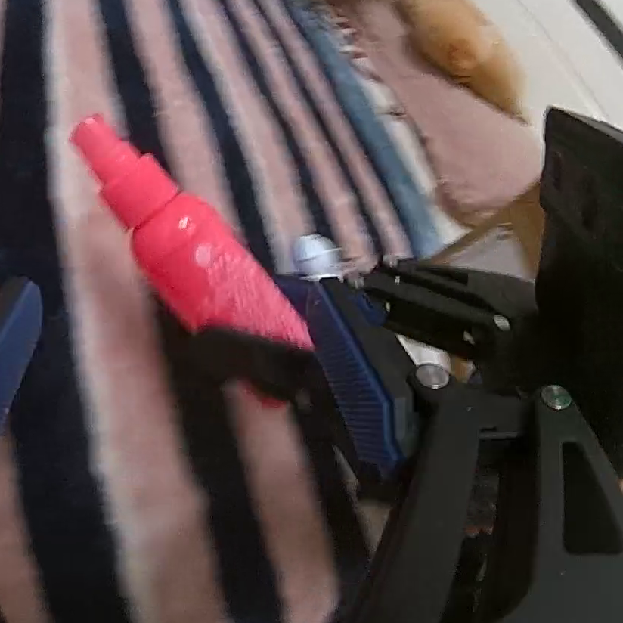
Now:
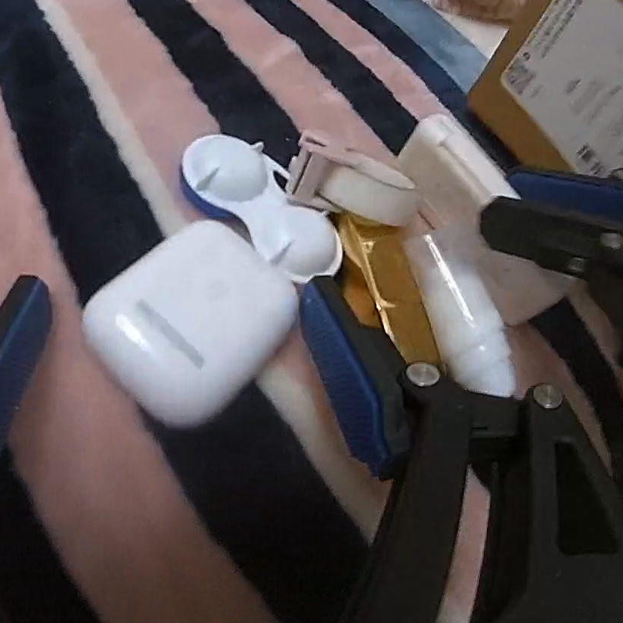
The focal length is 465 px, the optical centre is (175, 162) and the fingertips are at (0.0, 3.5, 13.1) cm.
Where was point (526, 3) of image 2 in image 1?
[489, 218]
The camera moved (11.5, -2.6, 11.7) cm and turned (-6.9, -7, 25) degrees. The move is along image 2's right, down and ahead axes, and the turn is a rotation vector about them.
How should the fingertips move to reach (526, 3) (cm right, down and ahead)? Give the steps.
In image 1: (489, 218)
Lens distortion: too large to triangulate
Depth ≈ 15.6 cm
Right of the camera ≈ 15.9 cm
Down from the camera ≈ -7.2 cm
From the fingertips = (right, down, depth) - fingertips = (15.9, -7.2, 15.6) - (0.0, 3.5, 13.1) = (15.9, -10.7, 2.5) cm
Between the fingers? no
